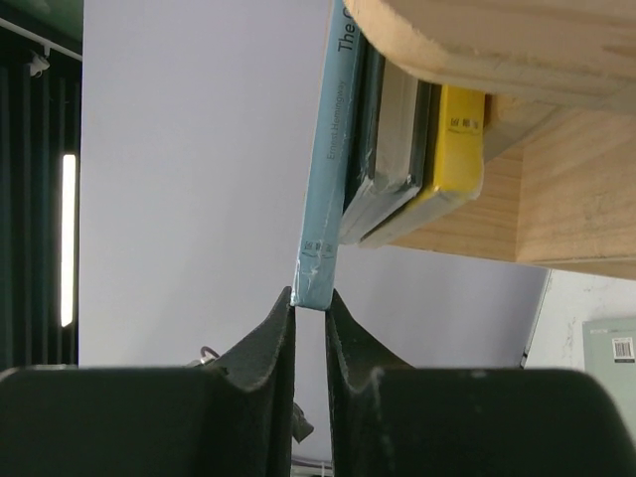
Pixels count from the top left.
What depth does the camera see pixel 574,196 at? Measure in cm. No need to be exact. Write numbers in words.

Thirty-eight centimetres

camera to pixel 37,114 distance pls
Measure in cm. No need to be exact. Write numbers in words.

Two hundred sixteen centimetres

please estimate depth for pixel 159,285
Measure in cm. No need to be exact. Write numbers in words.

Eighty centimetres

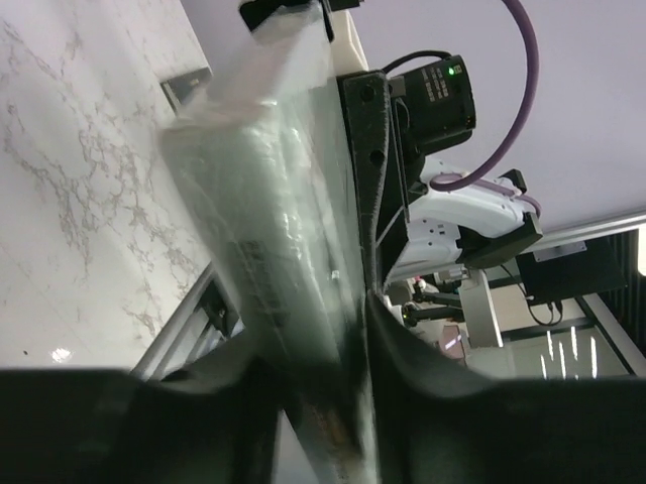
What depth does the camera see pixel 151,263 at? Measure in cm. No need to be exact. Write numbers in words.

Forty-five centimetres

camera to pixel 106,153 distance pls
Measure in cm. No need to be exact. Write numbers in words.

Forty-two centimetres

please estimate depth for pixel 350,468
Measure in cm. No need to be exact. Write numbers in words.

Eleven centimetres

